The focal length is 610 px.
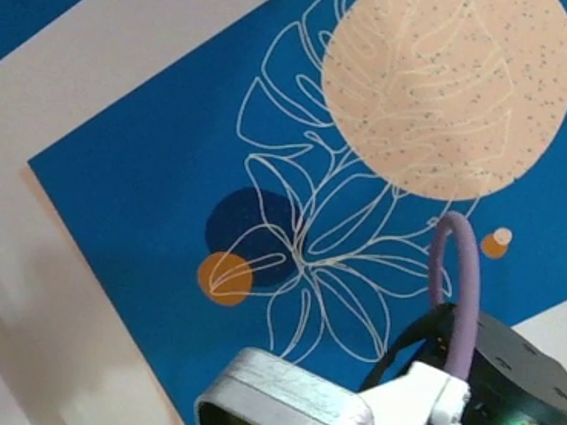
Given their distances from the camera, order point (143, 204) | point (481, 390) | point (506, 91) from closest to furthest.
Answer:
point (481, 390)
point (506, 91)
point (143, 204)

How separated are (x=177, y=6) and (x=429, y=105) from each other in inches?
11.00

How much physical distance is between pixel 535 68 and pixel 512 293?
226 millimetres

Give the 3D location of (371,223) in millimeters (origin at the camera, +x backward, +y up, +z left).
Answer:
(-648, -12, -90)

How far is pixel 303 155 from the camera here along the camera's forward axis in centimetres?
64.5

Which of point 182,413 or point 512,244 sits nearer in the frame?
point 512,244

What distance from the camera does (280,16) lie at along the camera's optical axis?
63.0 cm

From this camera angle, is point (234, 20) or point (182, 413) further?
point (182, 413)

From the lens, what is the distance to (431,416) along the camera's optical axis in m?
0.202

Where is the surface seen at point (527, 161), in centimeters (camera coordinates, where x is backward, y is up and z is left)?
(-62.9, 5.0, -24.0)

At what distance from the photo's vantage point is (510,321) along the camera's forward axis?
64.8 cm

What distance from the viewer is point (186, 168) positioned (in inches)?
25.83

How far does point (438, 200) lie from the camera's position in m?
0.640

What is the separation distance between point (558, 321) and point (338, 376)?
0.232m

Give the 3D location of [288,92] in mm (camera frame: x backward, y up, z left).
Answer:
(-639, 124, -3)

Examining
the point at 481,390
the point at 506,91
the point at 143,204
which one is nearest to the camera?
the point at 481,390

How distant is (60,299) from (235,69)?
332 mm

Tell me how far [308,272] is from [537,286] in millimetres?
233

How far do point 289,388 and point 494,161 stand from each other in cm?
52.5

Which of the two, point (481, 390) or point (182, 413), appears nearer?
point (481, 390)

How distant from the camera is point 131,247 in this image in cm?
67.1

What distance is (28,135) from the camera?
0.664 metres

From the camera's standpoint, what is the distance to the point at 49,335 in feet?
2.264
